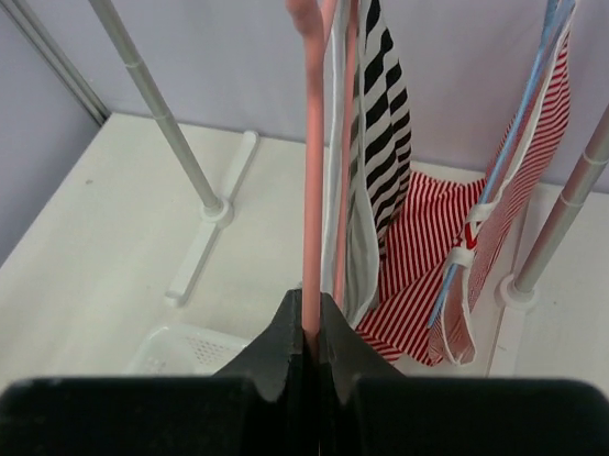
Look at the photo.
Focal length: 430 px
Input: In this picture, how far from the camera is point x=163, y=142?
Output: 91.1 centimetres.
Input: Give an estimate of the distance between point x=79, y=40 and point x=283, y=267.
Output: 57.7 centimetres.
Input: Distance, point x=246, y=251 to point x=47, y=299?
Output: 36.2 centimetres.
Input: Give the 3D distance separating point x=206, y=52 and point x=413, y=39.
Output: 34.8 centimetres.
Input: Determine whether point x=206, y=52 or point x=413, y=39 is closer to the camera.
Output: Point x=413, y=39.
